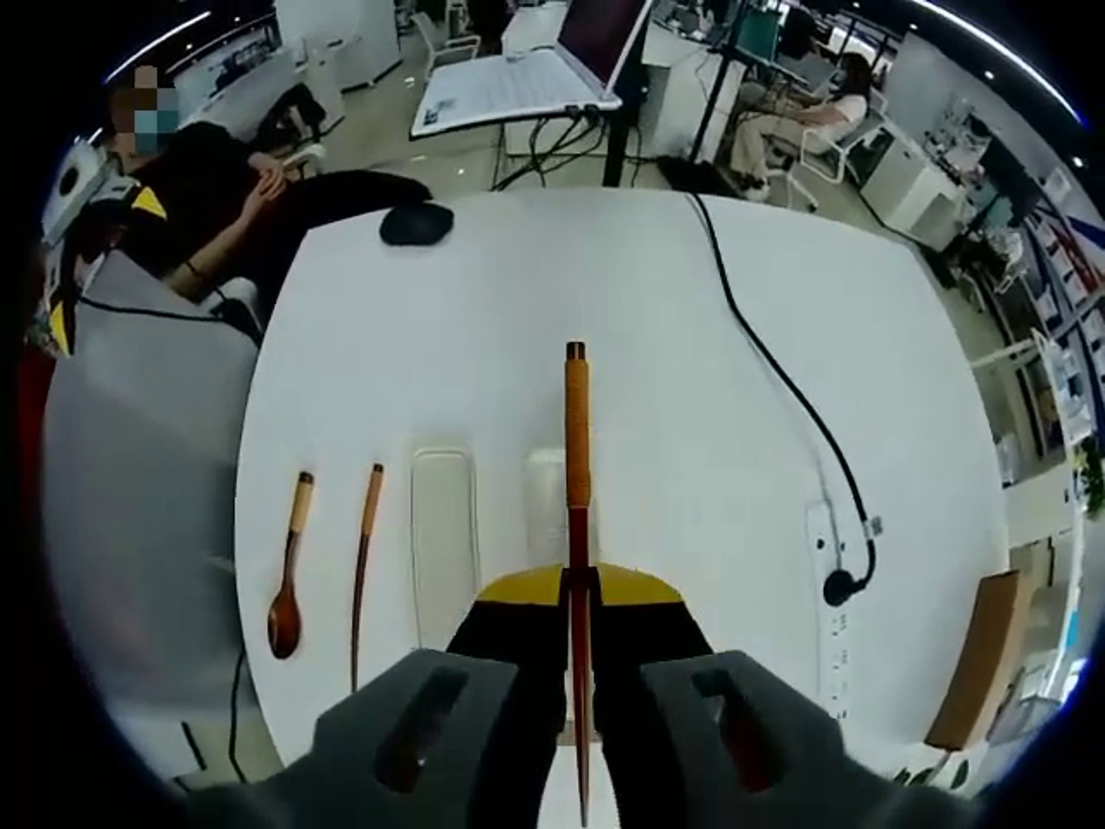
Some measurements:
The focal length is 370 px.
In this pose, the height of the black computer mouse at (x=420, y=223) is 3.1 cm.
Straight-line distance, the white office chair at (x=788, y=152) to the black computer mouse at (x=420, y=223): 207.7 cm.
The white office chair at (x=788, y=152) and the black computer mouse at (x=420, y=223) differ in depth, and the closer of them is the black computer mouse.
